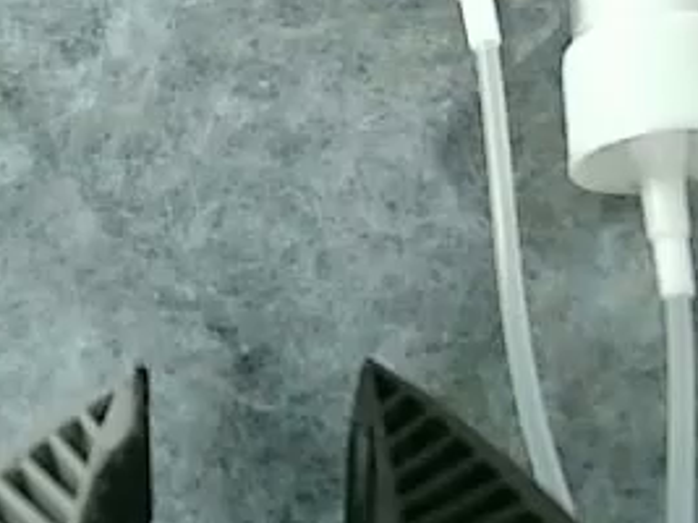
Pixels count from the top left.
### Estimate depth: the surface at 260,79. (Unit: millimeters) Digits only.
155

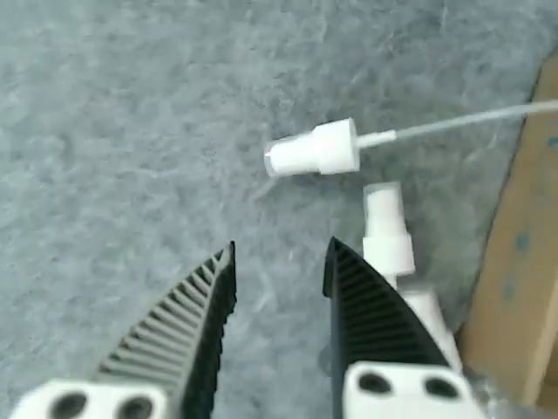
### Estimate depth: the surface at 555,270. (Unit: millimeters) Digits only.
139

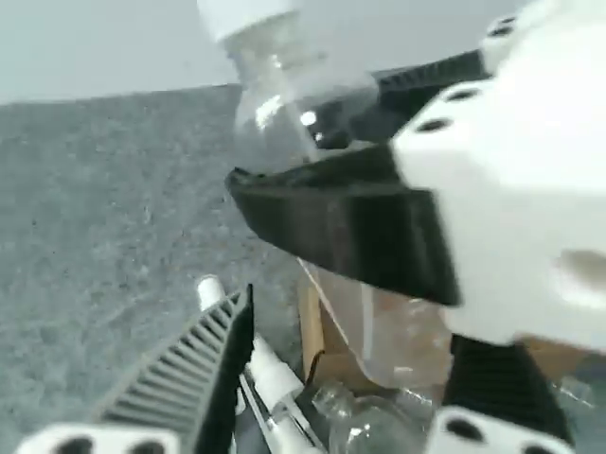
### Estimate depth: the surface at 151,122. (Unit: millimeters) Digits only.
449

